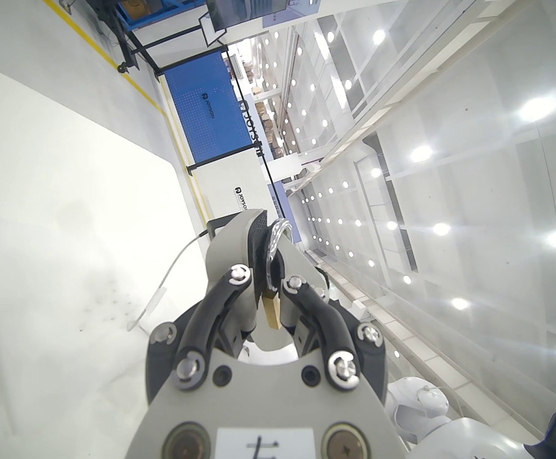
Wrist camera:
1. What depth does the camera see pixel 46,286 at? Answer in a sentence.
Along the camera's viewing axis, pixel 46,286 is 0.21 m out.
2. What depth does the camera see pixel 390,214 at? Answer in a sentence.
Along the camera's viewing axis, pixel 390,214 is 5.28 m out.
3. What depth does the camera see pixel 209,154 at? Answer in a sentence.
Along the camera's viewing axis, pixel 209,154 is 2.84 m out.
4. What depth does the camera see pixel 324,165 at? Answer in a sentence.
Along the camera's viewing axis, pixel 324,165 is 6.86 m out.
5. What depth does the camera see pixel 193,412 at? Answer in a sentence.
Along the camera's viewing axis, pixel 193,412 is 0.05 m out.
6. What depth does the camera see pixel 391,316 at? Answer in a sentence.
Along the camera's viewing axis, pixel 391,316 is 5.70 m out.
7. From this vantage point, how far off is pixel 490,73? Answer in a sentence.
From the lens, pixel 490,73 is about 2.74 m away.
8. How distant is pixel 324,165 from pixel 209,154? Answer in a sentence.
Between pixel 209,154 and pixel 324,165, the distance is 4.83 m.
